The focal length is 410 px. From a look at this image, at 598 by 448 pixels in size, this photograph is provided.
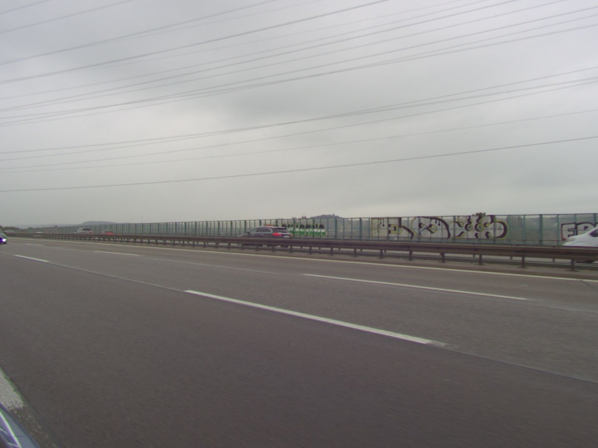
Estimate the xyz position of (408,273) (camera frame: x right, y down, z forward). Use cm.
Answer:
(340, 150, 1240)

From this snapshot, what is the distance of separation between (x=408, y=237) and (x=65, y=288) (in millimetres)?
31348

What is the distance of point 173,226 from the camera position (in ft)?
234

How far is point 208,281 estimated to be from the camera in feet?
38.7

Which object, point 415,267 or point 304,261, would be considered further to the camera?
point 304,261

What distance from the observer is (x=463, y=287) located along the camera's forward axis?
9.45 m

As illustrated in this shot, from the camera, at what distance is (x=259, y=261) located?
1794 cm

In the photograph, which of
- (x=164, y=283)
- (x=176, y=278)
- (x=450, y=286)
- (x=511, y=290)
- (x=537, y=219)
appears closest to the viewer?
(x=511, y=290)

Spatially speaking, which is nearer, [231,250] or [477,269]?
[477,269]

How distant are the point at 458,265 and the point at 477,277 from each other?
287 centimetres

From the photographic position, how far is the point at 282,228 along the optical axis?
50776 mm

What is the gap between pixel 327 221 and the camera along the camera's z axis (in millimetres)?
45024

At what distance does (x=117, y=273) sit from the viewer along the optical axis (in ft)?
46.9

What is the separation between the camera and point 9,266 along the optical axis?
17.7 metres

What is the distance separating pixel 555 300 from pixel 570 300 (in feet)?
0.97

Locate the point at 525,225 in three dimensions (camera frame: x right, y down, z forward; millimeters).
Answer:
(17396, 99, 30120)

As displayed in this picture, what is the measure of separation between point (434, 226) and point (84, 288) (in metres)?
30.4

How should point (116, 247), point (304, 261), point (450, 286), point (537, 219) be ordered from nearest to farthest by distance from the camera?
point (450, 286)
point (304, 261)
point (537, 219)
point (116, 247)

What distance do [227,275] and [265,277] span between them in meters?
1.36

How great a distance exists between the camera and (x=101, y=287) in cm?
1101

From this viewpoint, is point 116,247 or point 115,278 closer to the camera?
point 115,278

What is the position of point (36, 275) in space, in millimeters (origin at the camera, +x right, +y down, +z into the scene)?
(-8642, 1662, 14068)

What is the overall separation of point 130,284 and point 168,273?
266cm
